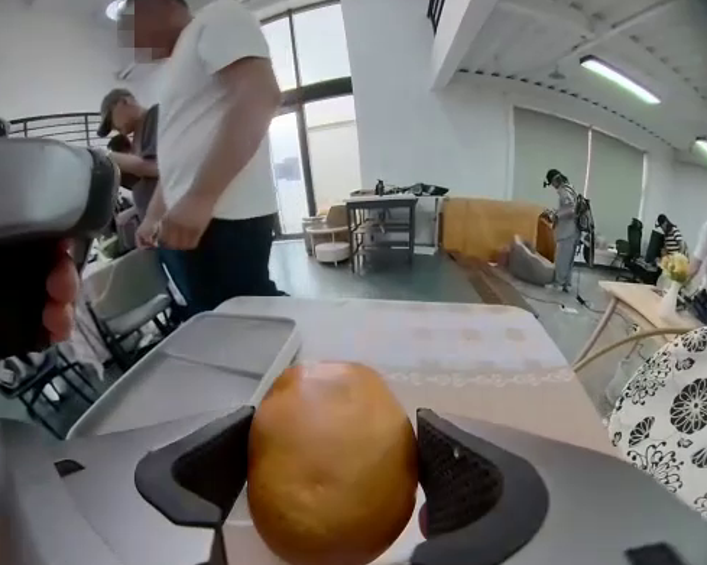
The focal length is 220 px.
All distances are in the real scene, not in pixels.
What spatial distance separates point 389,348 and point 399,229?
2.176m

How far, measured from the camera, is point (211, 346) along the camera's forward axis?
27.9cm

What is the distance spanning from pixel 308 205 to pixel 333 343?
3876 millimetres

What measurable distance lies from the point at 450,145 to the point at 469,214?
1.053m

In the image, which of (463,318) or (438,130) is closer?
(463,318)

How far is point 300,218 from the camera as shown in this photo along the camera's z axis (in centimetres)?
394.8

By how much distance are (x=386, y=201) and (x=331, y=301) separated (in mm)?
1858

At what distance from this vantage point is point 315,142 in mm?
3348

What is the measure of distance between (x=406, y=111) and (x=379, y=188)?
145.9 centimetres

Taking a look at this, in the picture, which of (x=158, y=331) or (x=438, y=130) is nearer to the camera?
(x=158, y=331)

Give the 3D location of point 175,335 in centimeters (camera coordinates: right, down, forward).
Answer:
(-29.5, 8.4, 28.7)

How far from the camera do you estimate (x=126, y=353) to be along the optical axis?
1.075 m

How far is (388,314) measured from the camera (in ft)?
1.206

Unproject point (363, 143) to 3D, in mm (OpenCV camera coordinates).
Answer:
(185, -2089, 3062)

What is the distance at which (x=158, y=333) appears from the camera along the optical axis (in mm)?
1316

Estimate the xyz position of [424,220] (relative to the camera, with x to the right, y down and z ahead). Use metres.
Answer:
(0.997, -0.878, 3.022)

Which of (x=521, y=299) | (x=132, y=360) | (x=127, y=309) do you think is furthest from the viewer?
(x=521, y=299)

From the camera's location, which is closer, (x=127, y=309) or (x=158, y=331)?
(x=127, y=309)

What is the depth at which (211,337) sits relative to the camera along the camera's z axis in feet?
0.980

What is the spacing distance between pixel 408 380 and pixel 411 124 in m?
3.625

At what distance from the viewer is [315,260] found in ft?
9.607

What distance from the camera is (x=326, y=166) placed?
349.7 cm

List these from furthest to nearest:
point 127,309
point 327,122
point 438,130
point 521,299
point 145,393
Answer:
1. point 327,122
2. point 438,130
3. point 521,299
4. point 127,309
5. point 145,393
